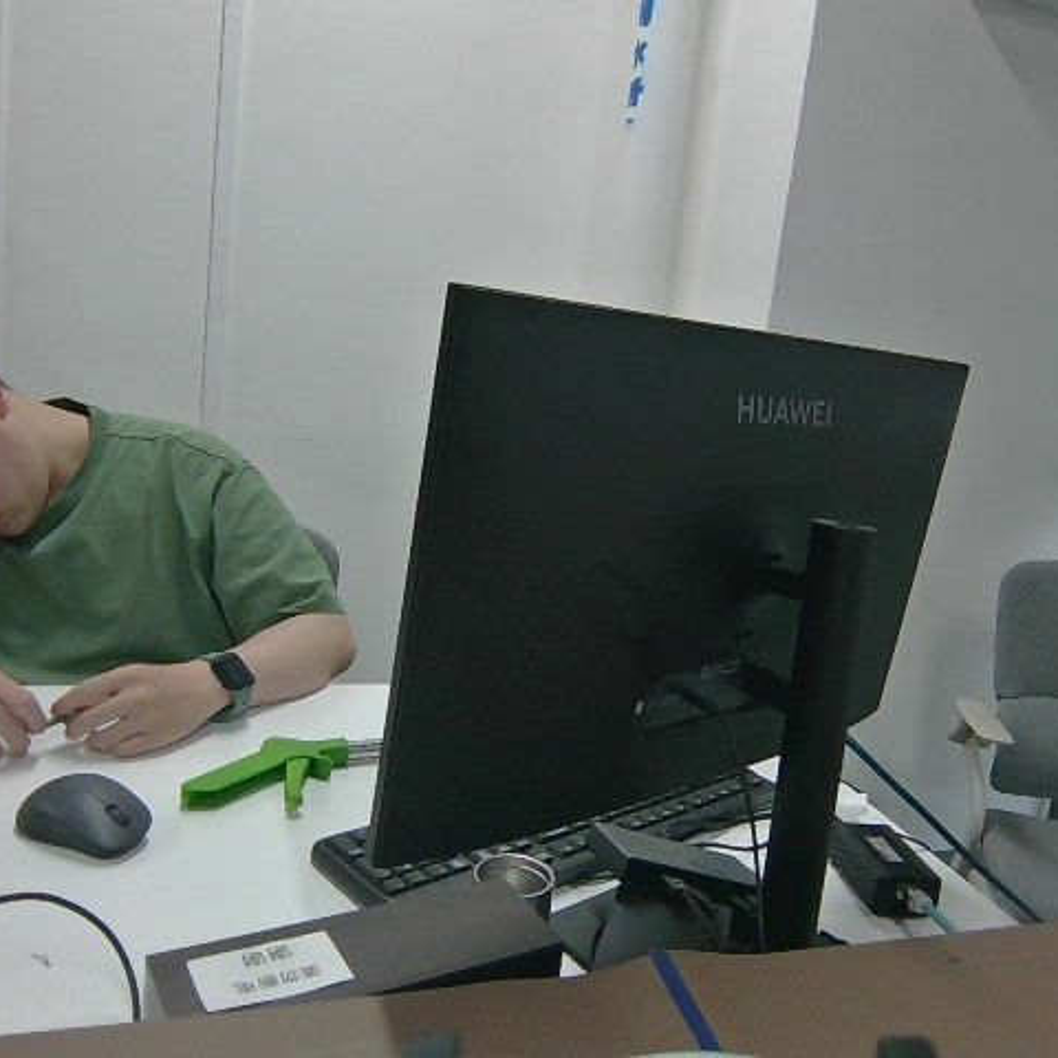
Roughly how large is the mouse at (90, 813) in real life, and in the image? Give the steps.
Real span ≈ 9.6 cm
Edge pixels: (27, 796), (145, 829)
Span in pixels = √((145 - 27)² + (829 - 796)²) = 123 px
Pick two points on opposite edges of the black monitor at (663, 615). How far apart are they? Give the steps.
Real span ≈ 30.9 cm
Edge pixels: (635, 801), (708, 326)
Span in pixels = √((708 - 635)² + (801 - 326)²) = 481 px
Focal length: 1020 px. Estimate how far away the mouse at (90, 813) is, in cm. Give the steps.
Distance from the camera = focal length · real span / span in pixels = 1020 · 9.6 / 123 = 79.6 cm
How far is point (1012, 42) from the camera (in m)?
1.909
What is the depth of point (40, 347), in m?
2.074
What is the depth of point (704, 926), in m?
0.694
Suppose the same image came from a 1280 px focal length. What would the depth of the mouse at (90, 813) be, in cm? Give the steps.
Distance from the camera = focal length · real span / span in pixels = 1280 · 9.6 / 123 = 99.9 cm
